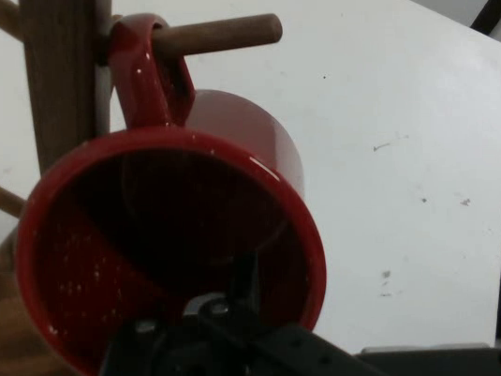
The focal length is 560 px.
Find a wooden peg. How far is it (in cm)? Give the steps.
Location: (218, 33)
Opposite edges: (154, 45), (282, 27)
Apparent size = √((282 - 154)² + (45 - 27)²) = 129 px
Physical size ≈ 4.2 cm
Depth = focal length · physical size / apparent size = 560 · 4.2 / 129 = 18.2 cm
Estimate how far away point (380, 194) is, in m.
0.54
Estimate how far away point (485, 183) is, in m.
0.59
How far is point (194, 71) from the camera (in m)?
0.55
